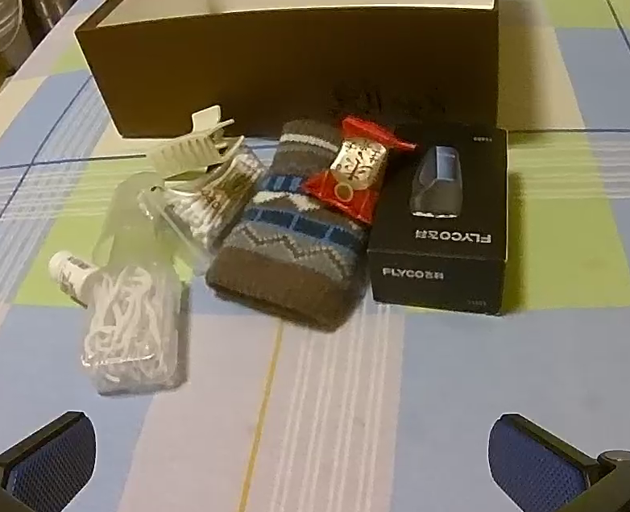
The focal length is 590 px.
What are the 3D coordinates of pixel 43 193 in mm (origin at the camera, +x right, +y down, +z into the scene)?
(-248, -59, 511)

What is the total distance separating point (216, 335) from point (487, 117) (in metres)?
0.25

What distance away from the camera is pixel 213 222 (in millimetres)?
411

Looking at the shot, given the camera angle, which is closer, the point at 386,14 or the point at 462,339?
the point at 462,339

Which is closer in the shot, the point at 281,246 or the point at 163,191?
the point at 281,246

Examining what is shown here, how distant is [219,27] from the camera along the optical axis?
16.66 inches

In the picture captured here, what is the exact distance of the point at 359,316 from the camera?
1.193 ft

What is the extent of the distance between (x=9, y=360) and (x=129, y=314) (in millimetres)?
109

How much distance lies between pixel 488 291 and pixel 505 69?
271 mm

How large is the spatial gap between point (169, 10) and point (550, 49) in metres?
0.39

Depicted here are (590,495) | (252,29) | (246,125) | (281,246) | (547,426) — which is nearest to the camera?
(590,495)

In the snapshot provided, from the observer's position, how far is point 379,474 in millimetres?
293

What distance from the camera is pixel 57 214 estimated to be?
48.6 cm

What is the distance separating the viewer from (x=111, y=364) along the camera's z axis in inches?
13.33

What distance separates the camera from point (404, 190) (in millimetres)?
368

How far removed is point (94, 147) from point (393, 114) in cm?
28.7

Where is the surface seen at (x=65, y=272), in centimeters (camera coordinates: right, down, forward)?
(-17.5, 1.1, 39.7)

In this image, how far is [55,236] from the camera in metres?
0.47

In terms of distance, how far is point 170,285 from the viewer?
1.260 ft

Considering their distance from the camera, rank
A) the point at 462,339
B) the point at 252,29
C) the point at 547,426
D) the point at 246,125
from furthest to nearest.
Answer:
the point at 246,125, the point at 252,29, the point at 462,339, the point at 547,426

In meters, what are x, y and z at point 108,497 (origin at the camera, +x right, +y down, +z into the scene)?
(-0.115, 0.135, 0.303)

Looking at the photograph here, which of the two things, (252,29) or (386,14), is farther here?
(252,29)

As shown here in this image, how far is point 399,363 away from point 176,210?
192 millimetres
